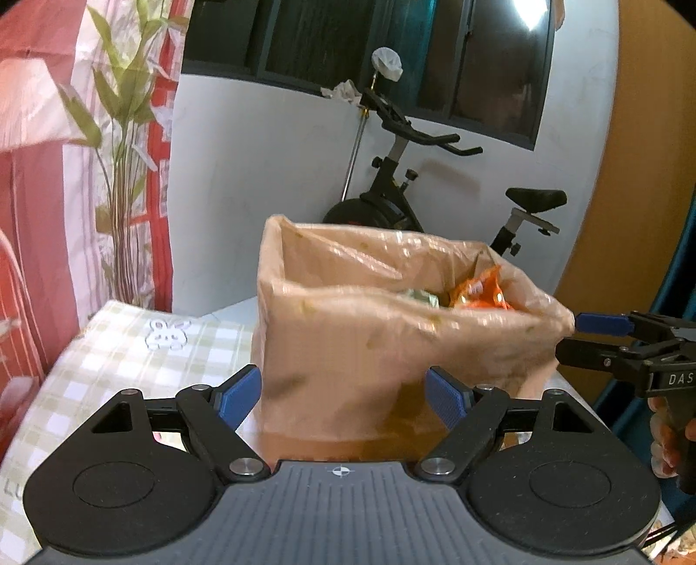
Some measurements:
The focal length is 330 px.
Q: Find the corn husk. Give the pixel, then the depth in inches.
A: I can't find the corn husk in this picture.
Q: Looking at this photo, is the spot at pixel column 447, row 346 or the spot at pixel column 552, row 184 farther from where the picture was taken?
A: the spot at pixel column 552, row 184
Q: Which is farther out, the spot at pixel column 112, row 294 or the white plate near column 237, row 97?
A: I can't answer that: there isn't a white plate in the photo.
